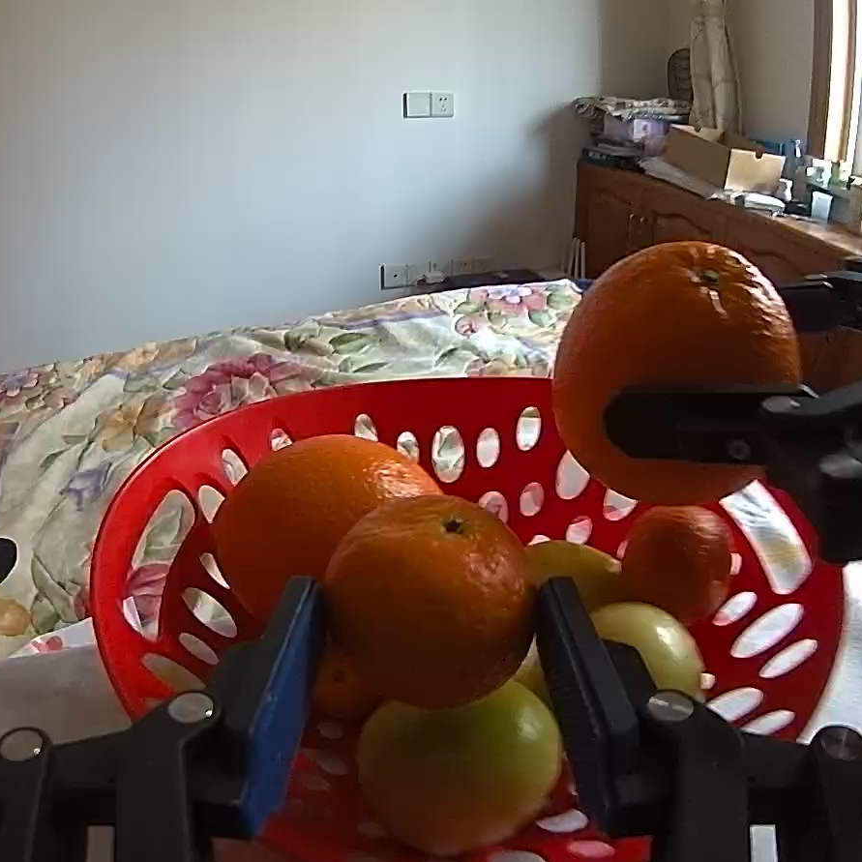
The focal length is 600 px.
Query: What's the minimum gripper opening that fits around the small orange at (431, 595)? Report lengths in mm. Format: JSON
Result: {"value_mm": 41}
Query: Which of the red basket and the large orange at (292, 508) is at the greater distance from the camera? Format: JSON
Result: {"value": "red basket"}
